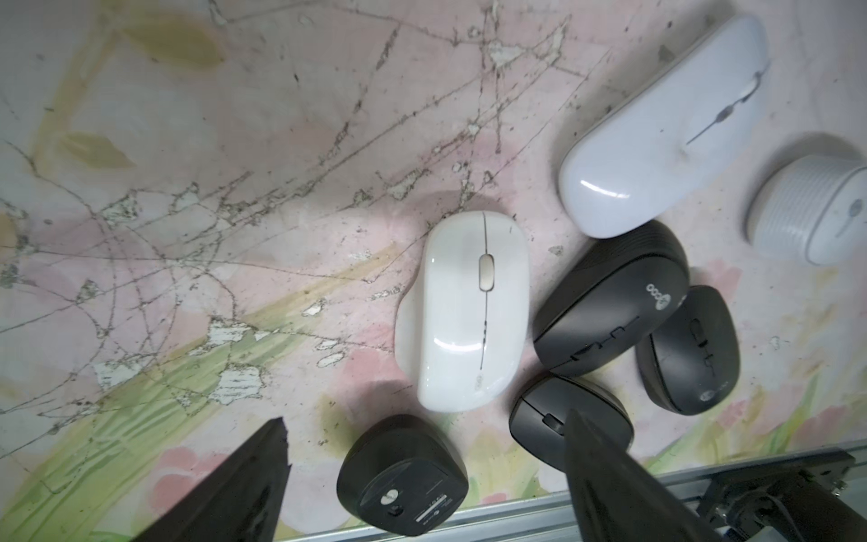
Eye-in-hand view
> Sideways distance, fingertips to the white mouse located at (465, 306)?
0.7 in right
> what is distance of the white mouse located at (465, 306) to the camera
around 5.5 in
